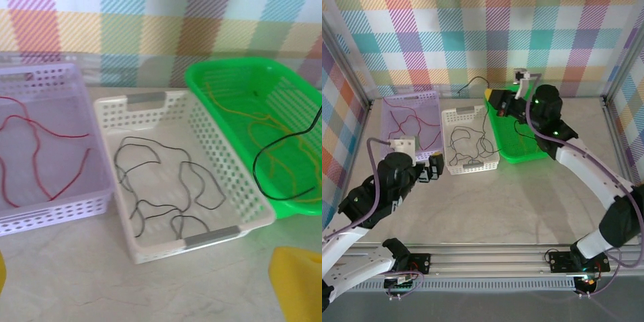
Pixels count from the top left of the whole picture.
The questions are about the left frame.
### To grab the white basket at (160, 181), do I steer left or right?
Should be right.

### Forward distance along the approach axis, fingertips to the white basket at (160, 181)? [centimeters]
34.8 cm forward.

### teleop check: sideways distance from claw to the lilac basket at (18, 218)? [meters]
Roughly 0.155 m to the left.

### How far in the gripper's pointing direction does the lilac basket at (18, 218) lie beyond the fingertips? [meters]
About 0.215 m.

